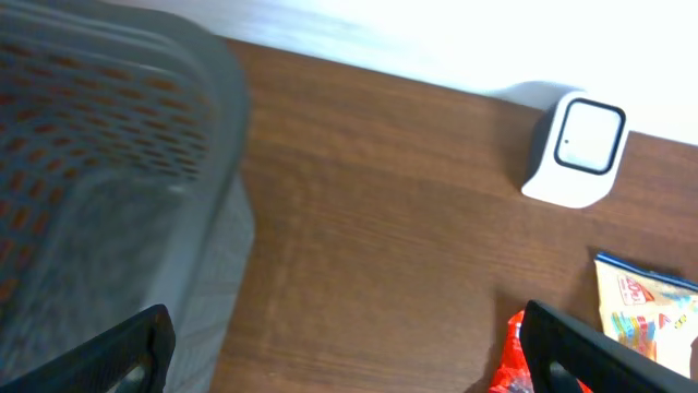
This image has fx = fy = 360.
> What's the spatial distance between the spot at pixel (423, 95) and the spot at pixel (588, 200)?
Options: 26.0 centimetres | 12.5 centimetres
26.0 centimetres
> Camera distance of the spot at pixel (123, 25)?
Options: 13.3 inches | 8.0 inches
8.0 inches
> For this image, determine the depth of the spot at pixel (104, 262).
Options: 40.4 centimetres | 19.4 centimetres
40.4 centimetres
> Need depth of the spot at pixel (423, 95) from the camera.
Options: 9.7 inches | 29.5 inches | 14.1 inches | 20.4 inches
20.4 inches
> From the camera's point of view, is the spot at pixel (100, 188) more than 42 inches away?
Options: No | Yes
No
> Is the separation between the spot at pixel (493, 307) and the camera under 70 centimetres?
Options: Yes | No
Yes
